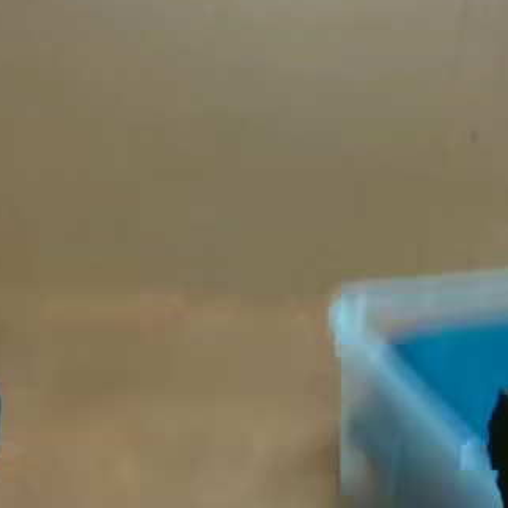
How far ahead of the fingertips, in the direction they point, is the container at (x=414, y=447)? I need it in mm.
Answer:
118 mm along the approach axis.
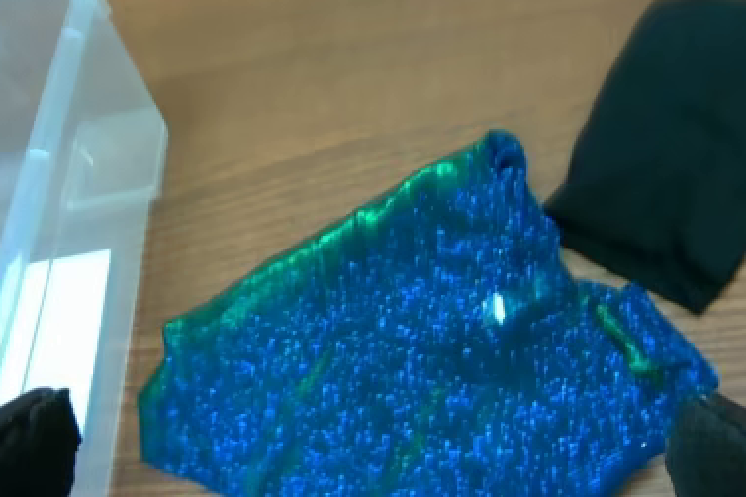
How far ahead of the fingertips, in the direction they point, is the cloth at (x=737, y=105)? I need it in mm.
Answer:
272 mm along the approach axis.
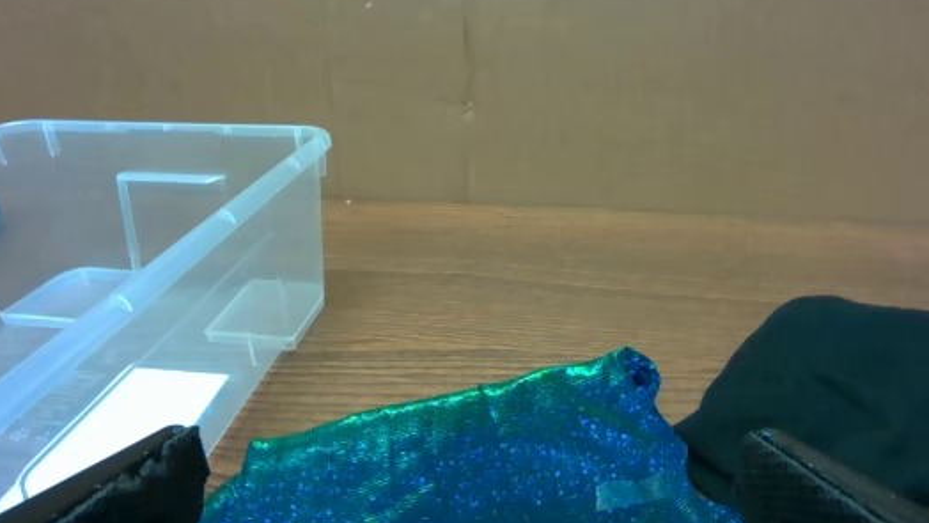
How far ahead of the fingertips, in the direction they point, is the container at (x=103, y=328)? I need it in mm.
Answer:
108 mm along the approach axis.
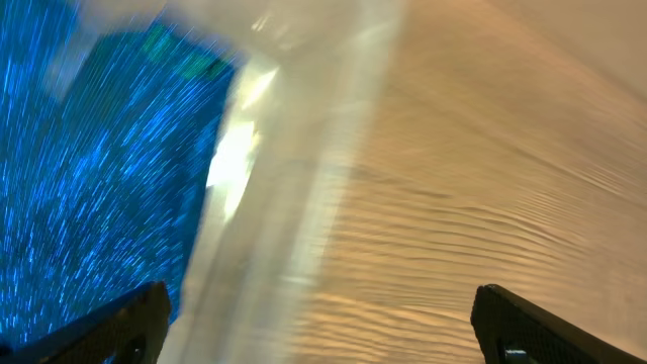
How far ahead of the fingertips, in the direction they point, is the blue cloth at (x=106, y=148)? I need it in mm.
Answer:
145 mm along the approach axis.
